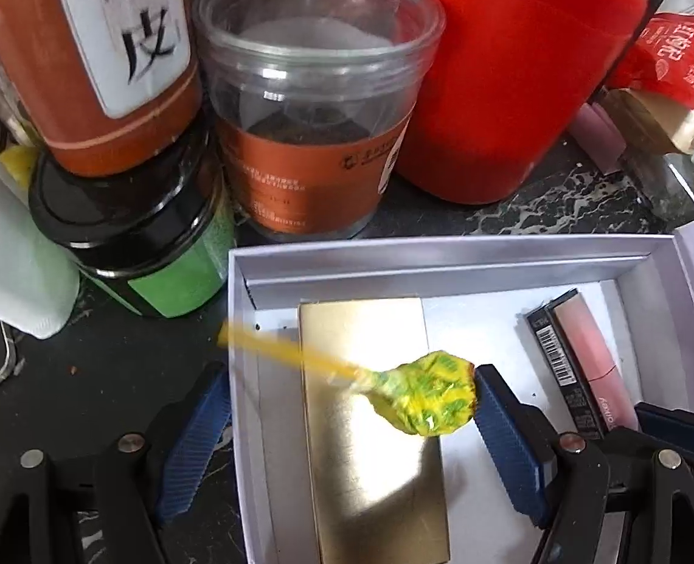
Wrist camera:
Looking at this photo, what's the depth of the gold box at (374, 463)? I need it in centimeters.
around 10.9 cm
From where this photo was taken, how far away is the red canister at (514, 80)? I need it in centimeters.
around 11.7 cm
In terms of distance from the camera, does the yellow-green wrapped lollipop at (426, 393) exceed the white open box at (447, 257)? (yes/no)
no
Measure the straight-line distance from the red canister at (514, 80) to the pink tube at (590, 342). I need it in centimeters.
around 11.9 cm
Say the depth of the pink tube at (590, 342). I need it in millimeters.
around 145 mm
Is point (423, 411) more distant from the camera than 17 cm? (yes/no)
no
